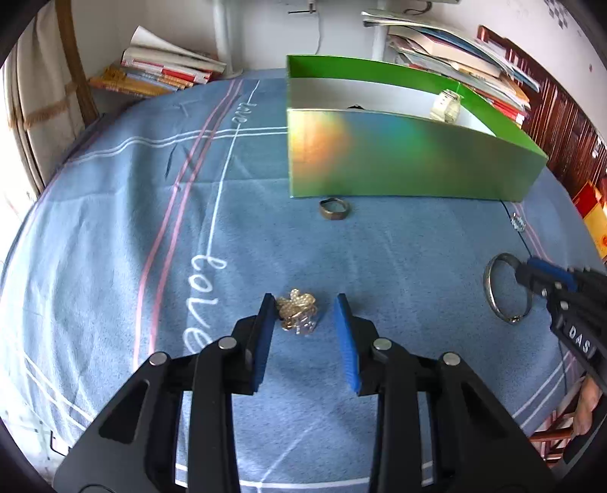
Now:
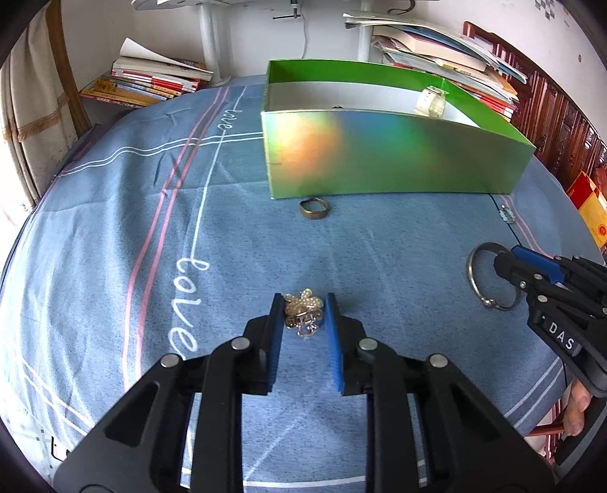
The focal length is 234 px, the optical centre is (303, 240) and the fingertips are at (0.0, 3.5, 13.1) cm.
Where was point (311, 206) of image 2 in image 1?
[331, 207]
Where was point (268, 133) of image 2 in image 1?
[293, 130]
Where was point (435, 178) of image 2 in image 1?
[450, 184]
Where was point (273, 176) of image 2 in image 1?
[295, 174]
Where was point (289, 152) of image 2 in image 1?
[312, 150]
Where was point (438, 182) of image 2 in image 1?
[452, 188]
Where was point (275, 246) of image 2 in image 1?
[295, 246]
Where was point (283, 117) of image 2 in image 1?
[308, 114]
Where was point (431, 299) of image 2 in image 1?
[447, 304]
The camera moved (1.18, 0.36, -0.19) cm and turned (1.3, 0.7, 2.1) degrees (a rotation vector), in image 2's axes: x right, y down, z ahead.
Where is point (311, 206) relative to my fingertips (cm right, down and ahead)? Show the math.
Same point in image 1: (331, 207)
Lens distortion: small
Without the rotation = (331, 207) rotated by (-1.3, -0.7, -2.1) degrees = (327, 211)
Parallax in x = 327 - 311 = 16 px
Pixels from centre = 327 - 303 = 24 px
Depth = (focal length * move right - pixels from centre * move ahead) / parallax = (234 * 1.18 - 24 * (-0.19)) / 16 = (276.12 - (-4.56)) / 16 = 280.68 / 16 = 17.5 cm
Right of the camera = (x - centre x) * depth / focal length = (311 - 303) * 17.5 / 234 = 0.6 cm
Down from the camera = (y - centre y) * depth / focal length = (206 - 240) * 17.5 / 234 = -2.5 cm
Offset = (right, down, depth) - fingertips = (0.6, -2.5, 17.5) - (0.0, 3.5, 13.1) = (0.6, -6.0, 4.4) cm
If I closed now, would that point be between the fingertips? no
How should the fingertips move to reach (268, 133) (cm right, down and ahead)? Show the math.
Same point in image 1: (293, 130)
Lens distortion: too large to triangulate
Depth ~ 13.0 cm
Right of the camera ~ -2.1 cm
Down from the camera ~ -6.5 cm
Offset = (right, down, depth) - fingertips = (-2.1, -6.5, 13.0) - (0.0, 3.5, 13.1) = (-2.1, -10.0, -0.1) cm
If I closed now, would that point be between the fingertips? no
